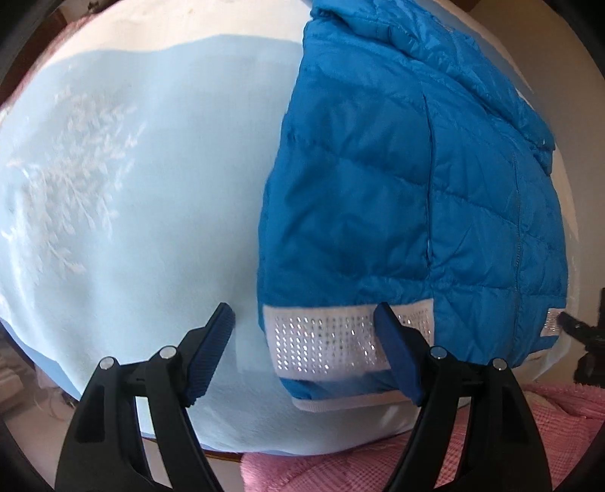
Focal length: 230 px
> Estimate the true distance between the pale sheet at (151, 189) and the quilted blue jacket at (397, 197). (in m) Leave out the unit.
0.145
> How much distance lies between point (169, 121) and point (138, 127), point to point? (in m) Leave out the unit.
0.025
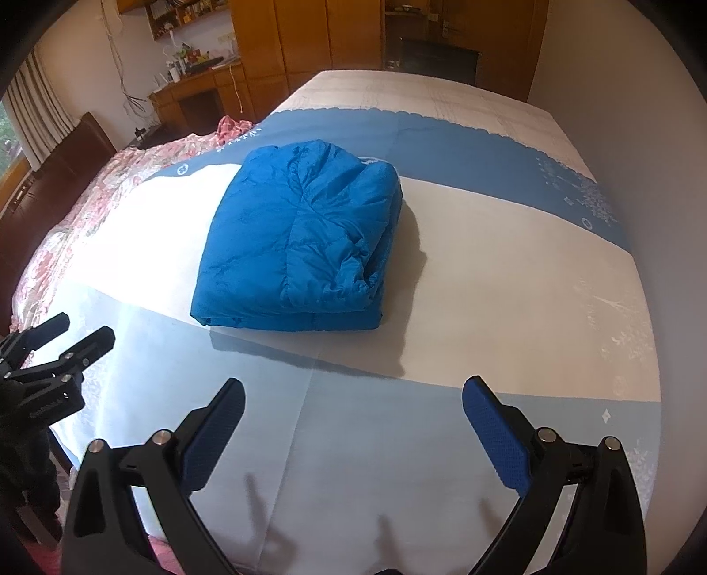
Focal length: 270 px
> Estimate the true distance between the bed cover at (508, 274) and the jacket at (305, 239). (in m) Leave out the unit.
0.290
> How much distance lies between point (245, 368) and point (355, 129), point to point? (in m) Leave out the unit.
0.560
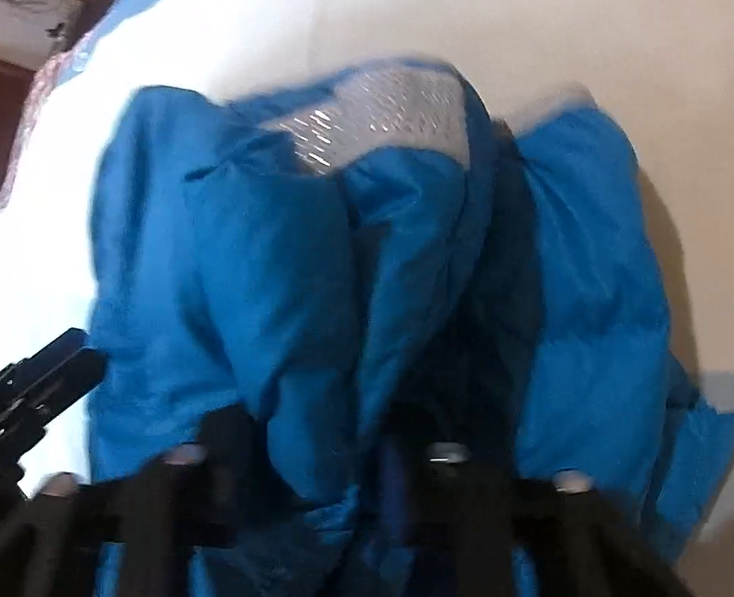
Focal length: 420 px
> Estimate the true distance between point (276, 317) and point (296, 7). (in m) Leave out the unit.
0.283
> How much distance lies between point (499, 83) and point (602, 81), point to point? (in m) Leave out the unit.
0.054
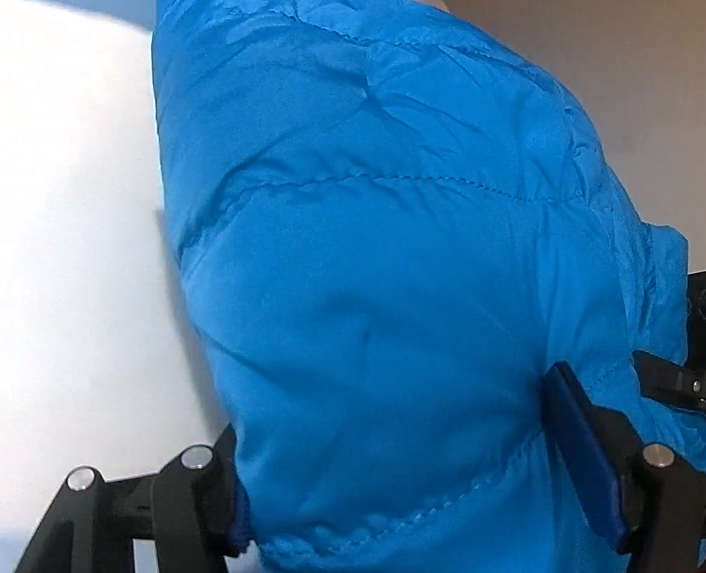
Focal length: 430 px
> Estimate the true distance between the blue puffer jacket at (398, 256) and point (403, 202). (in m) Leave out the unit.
0.013
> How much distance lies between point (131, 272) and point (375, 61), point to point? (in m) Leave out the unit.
0.106
